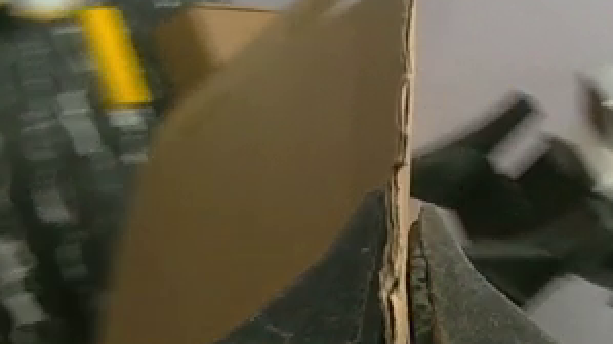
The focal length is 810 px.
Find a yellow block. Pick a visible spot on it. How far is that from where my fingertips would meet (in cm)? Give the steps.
Where the fingertips would meet: pixel (401, 216), depth ≈ 14.9 cm
Yellow block: pixel (113, 56), depth ≈ 66.6 cm
Ahead = object depth - fingertip depth = 66.6 - 14.9 = 51.7 cm
Right of the fingertips ≈ -24.6 cm
Down from the fingertips ≈ -6.7 cm
Straight-line distance = √(ahead² + right² + down²) = √(51.7² + (-24.6)² + (-6.7)²) = 57.6 cm
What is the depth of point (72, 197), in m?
0.583
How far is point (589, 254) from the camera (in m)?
0.492
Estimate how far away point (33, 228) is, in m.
0.541
